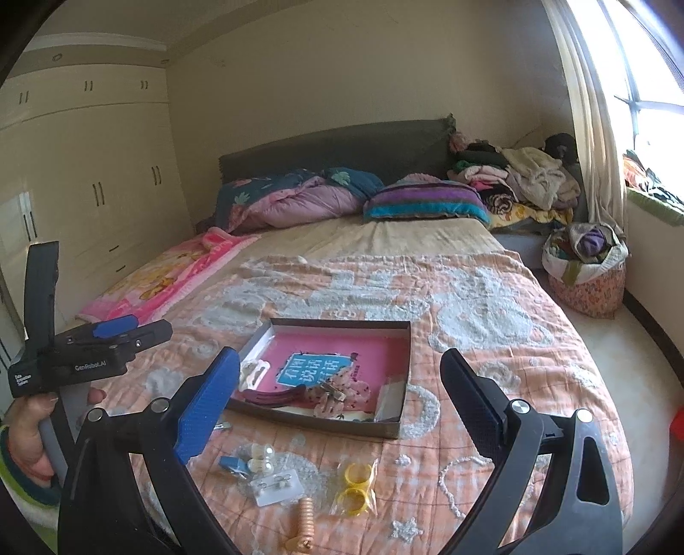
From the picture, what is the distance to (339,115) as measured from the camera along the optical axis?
1993 mm

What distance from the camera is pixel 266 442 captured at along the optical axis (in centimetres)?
31.2

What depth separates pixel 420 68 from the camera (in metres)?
1.630

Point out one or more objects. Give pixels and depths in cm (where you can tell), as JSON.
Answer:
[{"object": "bag", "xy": [355, 486], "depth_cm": 23.6}, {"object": "dotted bow clip", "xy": [337, 395], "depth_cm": 34.2}, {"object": "orange spiral tie", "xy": [303, 519]}, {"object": "blue clip", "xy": [233, 464], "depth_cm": 24.8}, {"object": "dark red hair clip", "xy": [273, 395], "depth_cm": 38.3}, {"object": "basket", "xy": [586, 264]}]

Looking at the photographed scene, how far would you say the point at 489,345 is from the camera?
0.412 meters

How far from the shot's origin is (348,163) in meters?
2.002

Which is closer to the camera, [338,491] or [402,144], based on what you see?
[338,491]

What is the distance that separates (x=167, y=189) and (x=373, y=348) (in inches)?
116.32

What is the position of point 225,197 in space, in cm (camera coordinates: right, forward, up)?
(-71.4, 146.0, 51.3)

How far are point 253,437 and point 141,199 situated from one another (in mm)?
2750

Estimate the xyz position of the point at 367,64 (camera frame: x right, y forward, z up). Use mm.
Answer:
(239, 1722, 1892)

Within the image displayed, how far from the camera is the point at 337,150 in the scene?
199.6 cm

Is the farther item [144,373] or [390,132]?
[390,132]

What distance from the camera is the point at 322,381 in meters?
0.410

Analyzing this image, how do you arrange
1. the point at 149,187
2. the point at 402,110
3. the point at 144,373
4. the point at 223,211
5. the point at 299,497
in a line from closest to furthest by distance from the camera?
the point at 299,497
the point at 144,373
the point at 223,211
the point at 402,110
the point at 149,187

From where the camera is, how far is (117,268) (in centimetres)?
177.9

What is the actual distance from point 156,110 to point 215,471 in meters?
3.367

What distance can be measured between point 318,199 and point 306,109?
1273 mm
